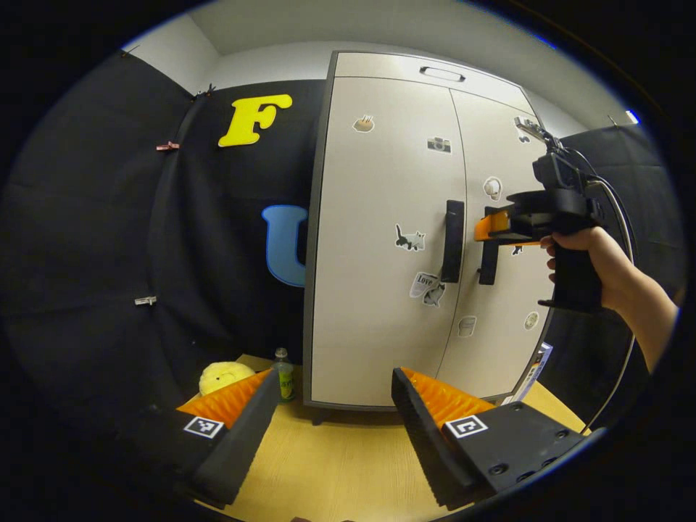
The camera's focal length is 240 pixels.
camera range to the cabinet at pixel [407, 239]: 382 millimetres
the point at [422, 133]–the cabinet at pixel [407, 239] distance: 237 millimetres
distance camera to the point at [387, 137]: 366 millimetres
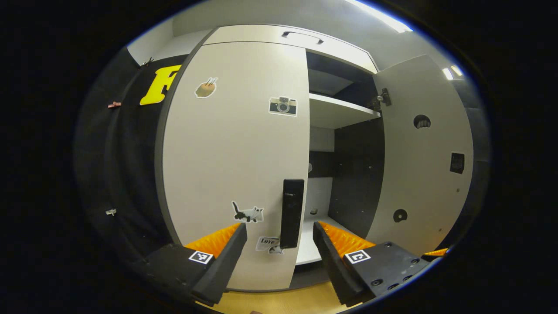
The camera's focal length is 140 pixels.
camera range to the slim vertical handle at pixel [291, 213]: 195 millimetres
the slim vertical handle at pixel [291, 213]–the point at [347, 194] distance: 368 millimetres
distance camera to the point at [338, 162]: 532 millimetres
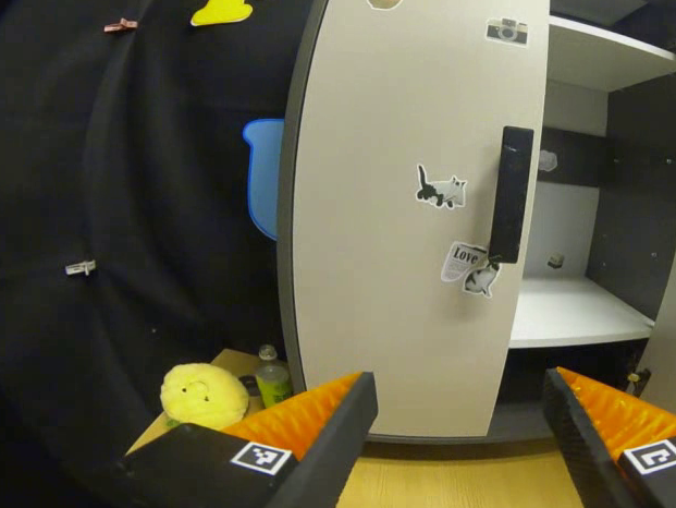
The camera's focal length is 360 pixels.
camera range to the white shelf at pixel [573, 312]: 456 millimetres
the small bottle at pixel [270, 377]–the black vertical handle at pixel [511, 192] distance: 571 millimetres
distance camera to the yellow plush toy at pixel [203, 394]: 649 millimetres
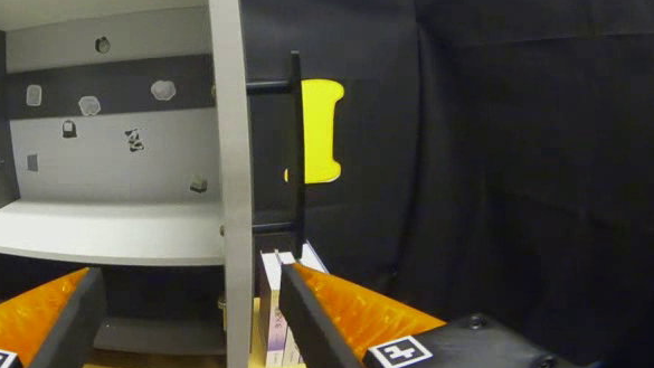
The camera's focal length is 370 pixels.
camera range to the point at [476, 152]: 851 millimetres
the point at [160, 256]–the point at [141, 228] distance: 109 millimetres
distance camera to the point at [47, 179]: 580 millimetres
